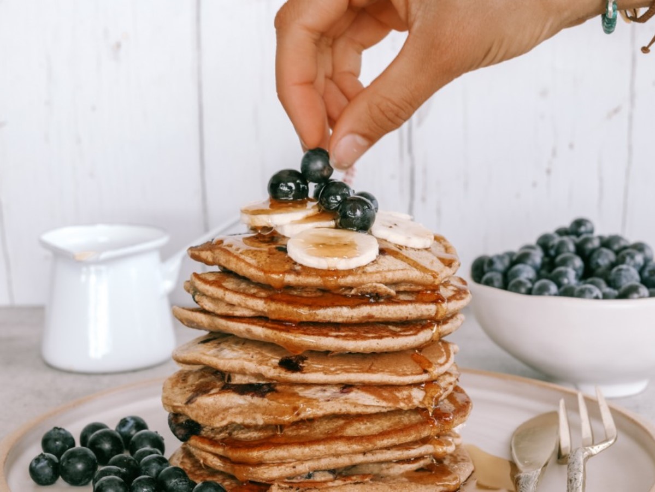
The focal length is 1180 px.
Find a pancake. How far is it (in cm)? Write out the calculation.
Location: (290, 399)
Edge pixels: (161, 399), (450, 391)
Apparent size = sqrt((450 - 161)^2 + (399 - 391)^2) = 289 px
Actual size: about 10.0 cm
Depth = focal length * actual size / apparent size = 1180 * 10.0 / 289 = 40.8 cm
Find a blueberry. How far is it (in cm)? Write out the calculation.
Location: (288, 186)
Edge pixels: (269, 184), (308, 187)
Apparent size = sqrt((308 - 269)^2 + (187 - 184)^2) = 39 px
Actual size: about 1.5 cm
Depth = focal length * actual size / apparent size = 1180 * 1.5 / 39 = 45.4 cm
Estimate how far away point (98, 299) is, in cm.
55.4
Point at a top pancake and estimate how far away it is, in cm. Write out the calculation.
Location: (289, 272)
Edge pixels: (188, 253), (456, 268)
Apparent size = sqrt((456 - 188)^2 + (268 - 253)^2) = 268 px
Actual size: about 9.5 cm
Depth = focal length * actual size / apparent size = 1180 * 9.5 / 268 = 41.8 cm
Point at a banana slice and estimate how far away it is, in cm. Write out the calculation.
Location: (332, 248)
Edge pixels: (287, 248), (377, 249)
Apparent size = sqrt((377 - 287)^2 + (249 - 248)^2) = 90 px
Actual size: about 3.1 cm
Depth = focal length * actual size / apparent size = 1180 * 3.1 / 90 = 40.6 cm
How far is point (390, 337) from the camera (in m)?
0.406
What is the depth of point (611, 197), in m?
0.676
